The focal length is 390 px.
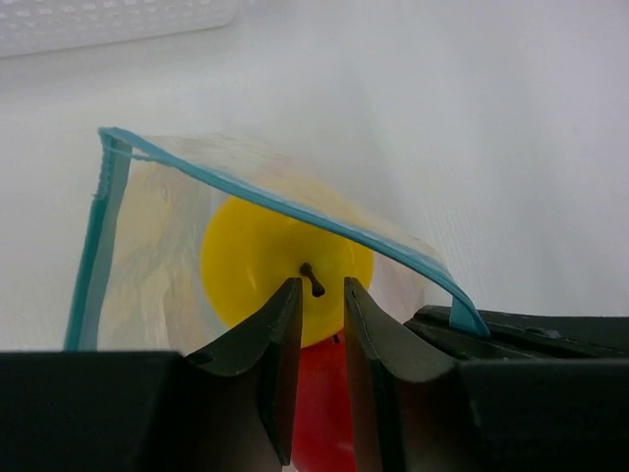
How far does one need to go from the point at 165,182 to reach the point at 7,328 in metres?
0.126

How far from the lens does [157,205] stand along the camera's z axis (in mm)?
255

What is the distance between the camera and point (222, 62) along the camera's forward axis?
280 millimetres

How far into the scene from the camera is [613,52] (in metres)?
0.385

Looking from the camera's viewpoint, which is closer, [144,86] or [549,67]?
[144,86]

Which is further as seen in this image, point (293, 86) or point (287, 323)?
point (293, 86)

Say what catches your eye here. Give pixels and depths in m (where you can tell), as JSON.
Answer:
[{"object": "blue-teal zip strip", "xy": [284, 209]}, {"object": "yellow fruit", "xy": [256, 265], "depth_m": 0.174}]

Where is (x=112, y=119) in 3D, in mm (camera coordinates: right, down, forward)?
(-139, -79, 255)

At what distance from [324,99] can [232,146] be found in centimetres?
8.1

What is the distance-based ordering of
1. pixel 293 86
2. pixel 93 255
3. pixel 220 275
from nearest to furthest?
pixel 220 275 < pixel 93 255 < pixel 293 86

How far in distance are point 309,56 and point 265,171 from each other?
102 millimetres

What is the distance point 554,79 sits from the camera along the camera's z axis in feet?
1.179

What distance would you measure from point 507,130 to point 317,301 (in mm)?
263

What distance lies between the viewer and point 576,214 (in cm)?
34.2

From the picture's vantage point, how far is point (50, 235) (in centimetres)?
23.6

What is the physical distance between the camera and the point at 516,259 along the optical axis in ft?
1.045

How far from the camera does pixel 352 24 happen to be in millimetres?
312

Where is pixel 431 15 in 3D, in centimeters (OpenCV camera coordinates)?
(9.9, -19.4, 33.4)
